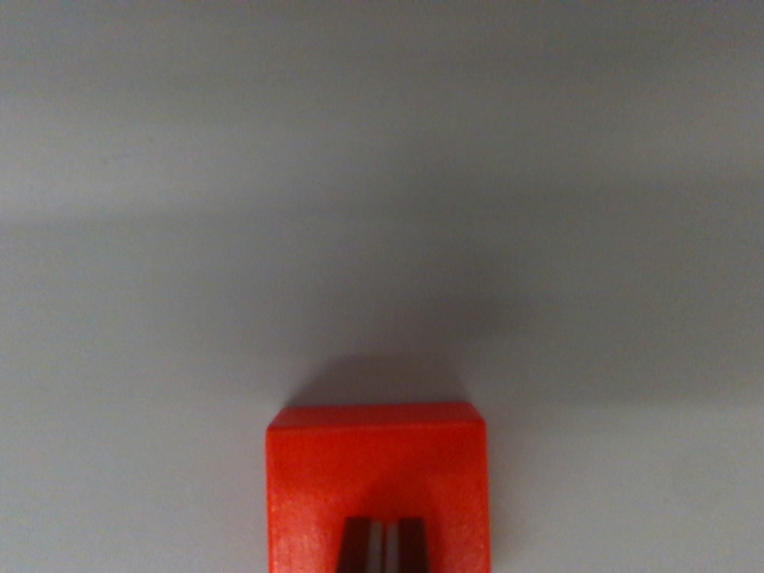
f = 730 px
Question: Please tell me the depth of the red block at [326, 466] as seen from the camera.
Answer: Maybe 0.145 metres.

